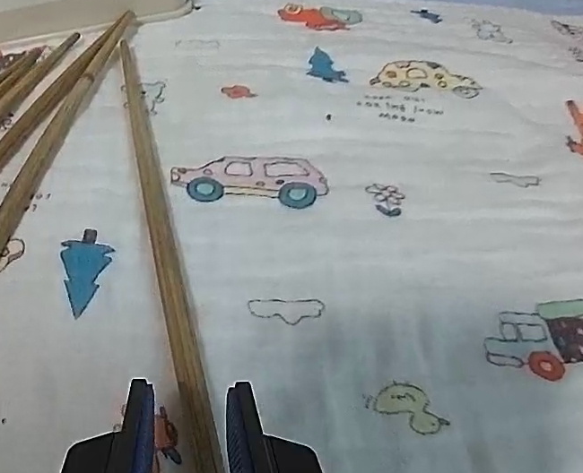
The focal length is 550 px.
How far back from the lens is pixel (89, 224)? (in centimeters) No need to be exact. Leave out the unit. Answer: 18
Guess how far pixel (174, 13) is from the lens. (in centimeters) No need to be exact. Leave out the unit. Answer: 29
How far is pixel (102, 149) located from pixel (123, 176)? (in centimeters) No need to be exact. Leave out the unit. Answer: 2
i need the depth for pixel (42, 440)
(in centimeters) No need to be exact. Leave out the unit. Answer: 13
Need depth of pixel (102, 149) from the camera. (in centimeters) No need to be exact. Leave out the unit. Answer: 21
